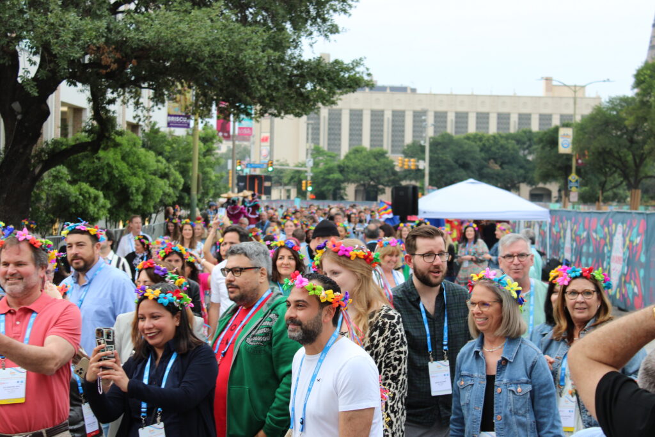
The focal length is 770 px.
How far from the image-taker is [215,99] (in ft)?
50.6

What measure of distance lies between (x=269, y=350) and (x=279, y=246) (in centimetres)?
353

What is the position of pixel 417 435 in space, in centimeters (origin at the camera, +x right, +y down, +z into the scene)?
(61, 147, 521)

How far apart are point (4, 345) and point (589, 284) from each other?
379 centimetres

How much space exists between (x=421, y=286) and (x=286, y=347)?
152 centimetres

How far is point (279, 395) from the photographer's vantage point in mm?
4359

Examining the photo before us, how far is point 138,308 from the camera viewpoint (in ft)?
15.2

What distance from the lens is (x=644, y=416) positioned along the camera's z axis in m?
2.23

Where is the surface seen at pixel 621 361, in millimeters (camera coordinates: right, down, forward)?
(893, 436, 2342)

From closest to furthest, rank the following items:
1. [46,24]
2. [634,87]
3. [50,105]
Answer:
[46,24] < [50,105] < [634,87]

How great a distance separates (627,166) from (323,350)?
2359 inches

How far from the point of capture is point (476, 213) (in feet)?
56.0

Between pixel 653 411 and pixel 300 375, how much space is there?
1963mm

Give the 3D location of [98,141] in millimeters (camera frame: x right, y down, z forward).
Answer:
(-4763, -1612, 16047)

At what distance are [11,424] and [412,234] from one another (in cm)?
310

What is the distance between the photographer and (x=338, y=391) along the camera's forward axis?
362 cm

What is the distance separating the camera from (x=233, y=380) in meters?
4.61

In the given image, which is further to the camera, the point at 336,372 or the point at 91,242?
the point at 91,242

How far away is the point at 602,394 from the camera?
2.30 metres

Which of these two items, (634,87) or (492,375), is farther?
(634,87)

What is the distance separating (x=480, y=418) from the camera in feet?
14.5

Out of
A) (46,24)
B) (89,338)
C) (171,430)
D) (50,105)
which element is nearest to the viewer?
(171,430)

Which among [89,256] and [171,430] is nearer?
[171,430]
